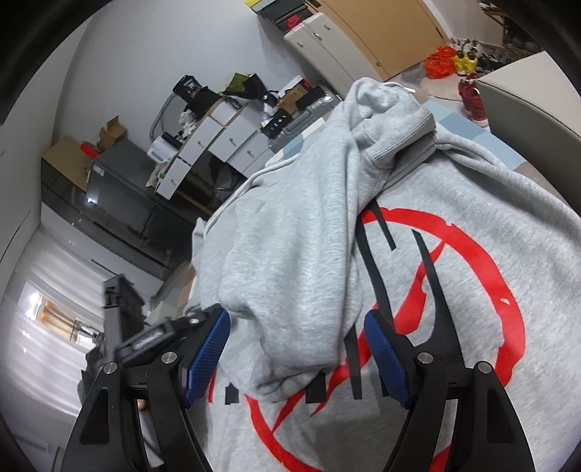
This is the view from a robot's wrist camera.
How far off is pixel (222,129) from whoever took this picture? In centimetres, please.
Answer:
Approximately 119.6 centimeters
Let me know whether pixel (304,70) is farther from the camera than 200 centimeters. Return a boolean.
Answer:
False
Please estimate how far pixel (304,70) lies from pixel (444,100). In centimetres, please.
Answer:
Approximately 97.4 centimeters
Which one is closer to the lens, pixel (195,394) or pixel (230,166), in this image?
Answer:
Pixel (195,394)
Let me know the depth of pixel (379,170). In centimetres, please.
Answer:
Approximately 19.2 centimeters
What's the depth to pixel (444,100)? In centimetres, please.
Answer:
Approximately 75.3 centimeters
Pixel (224,328): more than 20 centimeters from the lens or not? Return a boolean.
Answer:
False
